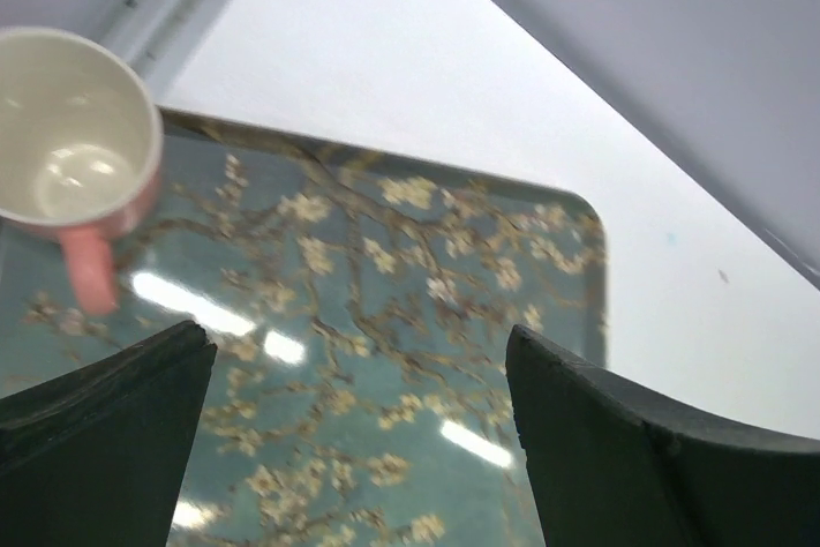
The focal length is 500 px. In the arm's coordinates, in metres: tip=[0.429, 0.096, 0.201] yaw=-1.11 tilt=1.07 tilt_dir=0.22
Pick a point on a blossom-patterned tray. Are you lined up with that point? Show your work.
Blossom-patterned tray: pixel (359, 261)
Going straight down, the gripper lands at: (254, 335)
Gap right in the image ≈ 0.071 m
Gap up in the image ≈ 0.052 m
Image right, in the arm's axes = (cos(yaw), sin(yaw)) = (cos(-1.11), sin(-1.11)) = (0.445, -0.896)
Image up, in the arm's axes = (-sin(yaw), cos(yaw)) = (0.896, 0.445)
Move = gap right × image right + gap up × image up = 0.071 × (0.445, -0.896) + 0.052 × (0.896, 0.445) = (0.078, -0.040) m
New position = tip + move = (0.429, 0.096) + (0.078, -0.040) = (0.507, 0.056) m
Distance to move = √(0.078² + (-0.040)²) = 0.088 m
Lined up (within 0.02 m)? 0.088 ≥ 0.02, so no
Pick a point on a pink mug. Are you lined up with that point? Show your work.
Pink mug: pixel (39, 117)
Going straight down, the gripper lands at: (254, 335)
Gap right in the image ≈ -0.114 m
Gap up in the image ≈ 0.103 m
Image right, in the arm's axes = (cos(yaw), sin(yaw)) = (cos(-1.11), sin(-1.11)) = (0.445, -0.896)
Image up, in the arm's axes = (-sin(yaw), cos(yaw)) = (0.896, 0.445)
Move = gap right × image right + gap up × image up = -0.114 × (0.445, -0.896) + 0.103 × (0.896, 0.445) = (0.042, 0.148) m
New position = tip + move = (0.429, 0.096) + (0.042, 0.148) = (0.471, 0.244) m
Distance to move = √(0.042² + 0.148²) = 0.154 m
Lined up (within 0.02 m)? 0.154 ≥ 0.02, so no
